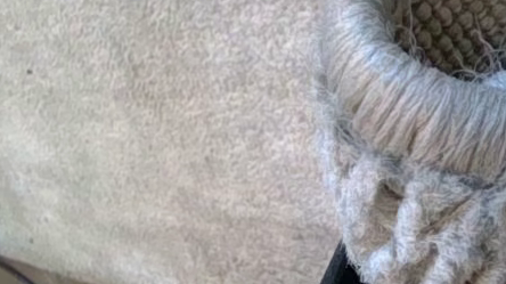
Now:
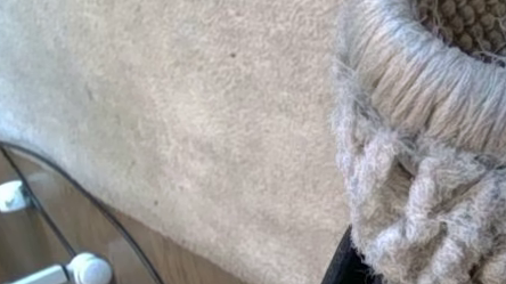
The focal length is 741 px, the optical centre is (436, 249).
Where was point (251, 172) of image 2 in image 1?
[92, 188]
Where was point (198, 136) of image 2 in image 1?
[37, 163]
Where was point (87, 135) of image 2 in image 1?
out of view
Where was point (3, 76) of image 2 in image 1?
out of view
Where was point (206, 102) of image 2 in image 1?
[29, 126]
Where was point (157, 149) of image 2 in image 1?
[12, 187]
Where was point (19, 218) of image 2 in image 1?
out of view
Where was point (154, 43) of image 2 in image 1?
out of view
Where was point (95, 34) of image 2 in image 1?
out of view
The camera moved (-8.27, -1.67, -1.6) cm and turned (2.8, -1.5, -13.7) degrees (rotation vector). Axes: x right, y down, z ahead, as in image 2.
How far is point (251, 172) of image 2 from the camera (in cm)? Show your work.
Same point in image 1: (92, 188)
Lens distortion: small
With the camera's turn undone = (92, 188) rotated by (-2.8, 1.5, 13.7) degrees = (136, 148)
Disparity in x = 136 − 251 = -115 px
Pixels from centre = 136 − 436 = -300 px
Depth = (focal length × move right − pixels from centre × move ahead) ÷ disparity = (741 × (-8.27) − (-300) × (-1.6)) ÷ (-115) = (-6128.07 − 480) ÷ (-115) = -6608.07 ÷ (-115) = 57.5 cm
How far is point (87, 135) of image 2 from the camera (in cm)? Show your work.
Same point in image 1: out of view, so can't triangulate
Estimated depth ≈ 80.1 cm
